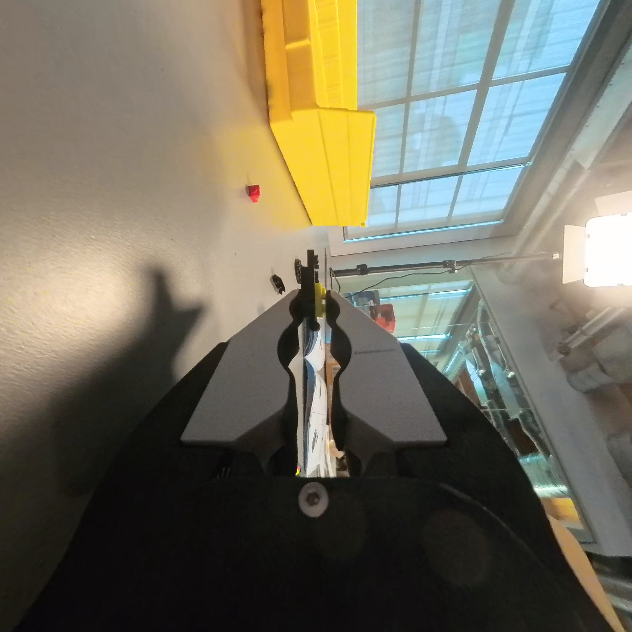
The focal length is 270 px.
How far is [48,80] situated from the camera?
0.065 meters

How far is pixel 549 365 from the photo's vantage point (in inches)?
105.83

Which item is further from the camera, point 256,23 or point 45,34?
point 256,23

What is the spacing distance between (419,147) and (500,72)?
784 mm

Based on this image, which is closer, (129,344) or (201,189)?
(129,344)

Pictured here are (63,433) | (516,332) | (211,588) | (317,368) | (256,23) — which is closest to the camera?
(211,588)

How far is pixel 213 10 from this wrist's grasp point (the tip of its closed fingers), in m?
0.182

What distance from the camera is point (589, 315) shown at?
244.2cm

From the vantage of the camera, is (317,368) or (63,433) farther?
(317,368)

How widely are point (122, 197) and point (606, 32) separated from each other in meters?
3.646

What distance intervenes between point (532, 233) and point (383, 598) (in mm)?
3650

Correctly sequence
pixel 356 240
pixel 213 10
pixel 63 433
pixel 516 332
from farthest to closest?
pixel 356 240, pixel 516 332, pixel 213 10, pixel 63 433

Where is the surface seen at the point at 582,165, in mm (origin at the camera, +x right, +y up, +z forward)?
(2074, 1171, 2067)

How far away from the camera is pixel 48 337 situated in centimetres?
6.0

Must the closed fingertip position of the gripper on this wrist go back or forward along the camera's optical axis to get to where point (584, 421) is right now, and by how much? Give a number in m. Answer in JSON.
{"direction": "forward", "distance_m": 2.215}

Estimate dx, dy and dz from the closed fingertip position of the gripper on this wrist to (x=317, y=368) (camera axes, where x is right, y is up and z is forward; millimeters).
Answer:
(3, -92, 245)

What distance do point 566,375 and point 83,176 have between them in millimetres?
3633

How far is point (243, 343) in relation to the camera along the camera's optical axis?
0.096 m

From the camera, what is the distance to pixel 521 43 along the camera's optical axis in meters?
2.126

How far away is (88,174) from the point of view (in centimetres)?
7.3

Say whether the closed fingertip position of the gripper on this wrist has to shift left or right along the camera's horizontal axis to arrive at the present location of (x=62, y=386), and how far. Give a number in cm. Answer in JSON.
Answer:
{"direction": "left", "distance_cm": 5.9}

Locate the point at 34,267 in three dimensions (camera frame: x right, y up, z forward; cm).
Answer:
(-6.3, 1.1, 5.9)

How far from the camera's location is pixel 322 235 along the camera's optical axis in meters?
0.684

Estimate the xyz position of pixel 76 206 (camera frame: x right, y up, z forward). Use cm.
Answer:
(-6.3, 2.9, 6.9)

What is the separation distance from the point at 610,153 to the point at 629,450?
2248mm

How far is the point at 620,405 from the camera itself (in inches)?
93.69

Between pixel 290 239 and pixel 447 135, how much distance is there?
3215mm
